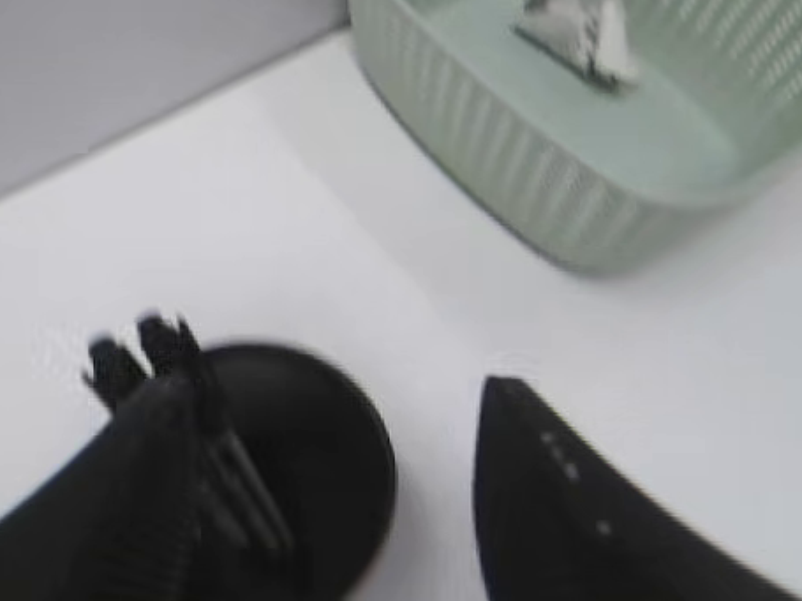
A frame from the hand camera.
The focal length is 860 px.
In your own frame, how far and which ways do you need to move to touch the pen holder seen at (281, 485)? [cm] Round it. Just the number. Positive means right and down and forward.
-1, +9, +10
Figure out whether the waste paper seen at (579, 27) lies left or right of the hand.
right
if the hand moves 20 cm straight ahead, does it still fall short of the waste paper seen at (579, 27)
yes
